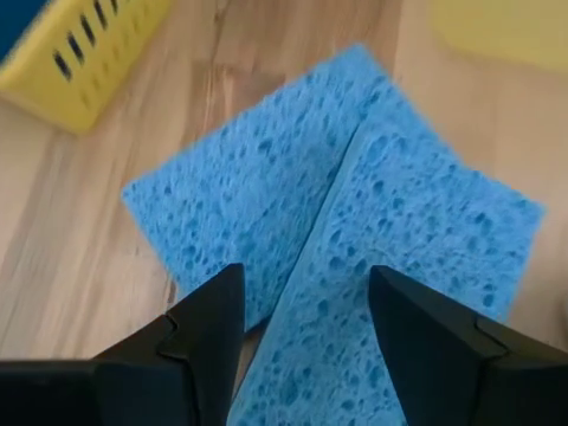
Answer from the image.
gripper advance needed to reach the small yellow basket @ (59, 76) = 4 cm
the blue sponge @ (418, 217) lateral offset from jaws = right by 3 cm
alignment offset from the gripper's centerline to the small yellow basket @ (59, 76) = left by 8 cm; up by 6 cm
